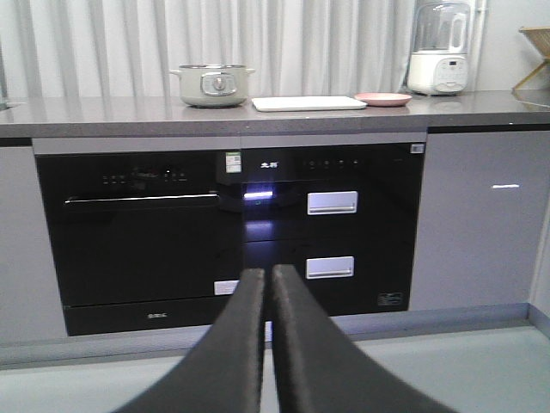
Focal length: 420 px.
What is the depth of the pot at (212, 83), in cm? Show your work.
Actual size ≈ 13.7 cm
Endpoints: (212, 64), (212, 107)
Apparent size = 107 - 64 = 43 px
Depth = focal length · actual size / apparent size = 420 · 13.7 / 43 = 133.8 cm
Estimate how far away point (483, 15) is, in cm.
184.4
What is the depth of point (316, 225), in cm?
140.9
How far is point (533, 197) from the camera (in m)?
1.497
